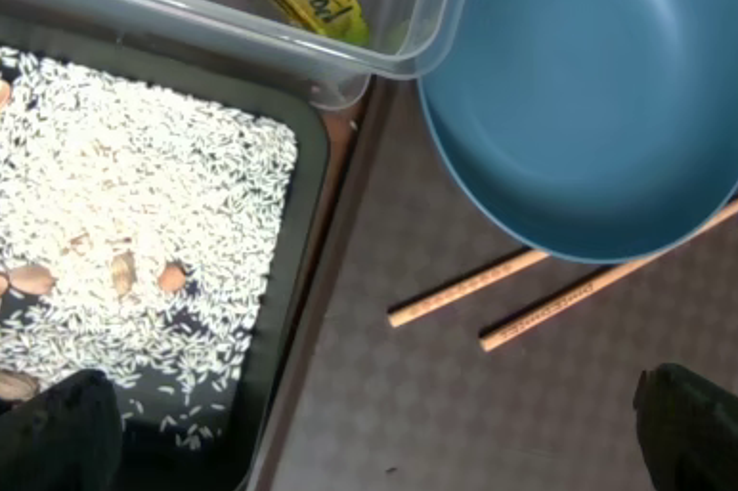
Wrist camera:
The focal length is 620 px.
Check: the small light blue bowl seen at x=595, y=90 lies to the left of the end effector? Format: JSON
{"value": false}
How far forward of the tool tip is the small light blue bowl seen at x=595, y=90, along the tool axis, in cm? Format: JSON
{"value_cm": 27.4}
